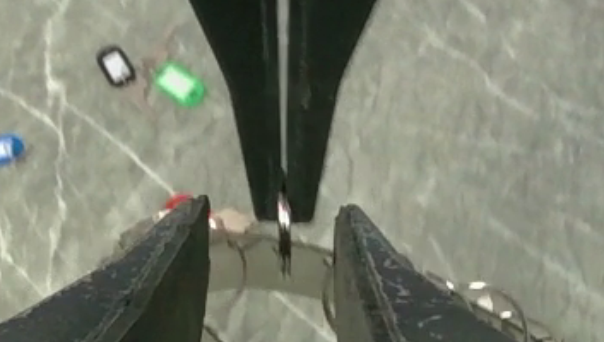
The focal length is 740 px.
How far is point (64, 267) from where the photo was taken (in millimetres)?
478

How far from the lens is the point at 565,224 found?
463mm

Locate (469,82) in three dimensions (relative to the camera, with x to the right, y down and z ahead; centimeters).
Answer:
(12.3, -6.5, 54.0)

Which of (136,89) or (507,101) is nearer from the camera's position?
(507,101)

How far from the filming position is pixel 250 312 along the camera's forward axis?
0.449m

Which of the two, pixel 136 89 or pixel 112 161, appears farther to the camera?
pixel 136 89

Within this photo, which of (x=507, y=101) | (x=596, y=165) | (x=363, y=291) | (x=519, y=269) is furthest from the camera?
(x=507, y=101)

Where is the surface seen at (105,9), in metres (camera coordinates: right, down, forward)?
(-0.169, -0.139, 0.627)

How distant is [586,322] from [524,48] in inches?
8.72

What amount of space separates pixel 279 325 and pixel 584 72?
28.9cm

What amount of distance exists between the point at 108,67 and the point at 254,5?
0.496 meters

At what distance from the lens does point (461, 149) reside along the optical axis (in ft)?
1.654

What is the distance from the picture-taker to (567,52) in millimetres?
550

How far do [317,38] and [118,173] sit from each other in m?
0.427

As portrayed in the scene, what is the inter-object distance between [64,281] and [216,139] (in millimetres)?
141

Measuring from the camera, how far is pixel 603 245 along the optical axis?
45.2cm

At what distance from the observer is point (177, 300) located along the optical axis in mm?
110

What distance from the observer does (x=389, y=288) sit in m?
0.099

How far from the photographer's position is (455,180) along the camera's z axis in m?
0.491

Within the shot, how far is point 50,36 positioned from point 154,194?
200 mm

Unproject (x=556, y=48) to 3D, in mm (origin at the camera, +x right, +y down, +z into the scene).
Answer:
(192, -92, 552)

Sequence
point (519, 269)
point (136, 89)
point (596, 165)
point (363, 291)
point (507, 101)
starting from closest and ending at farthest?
point (363, 291) → point (519, 269) → point (596, 165) → point (507, 101) → point (136, 89)
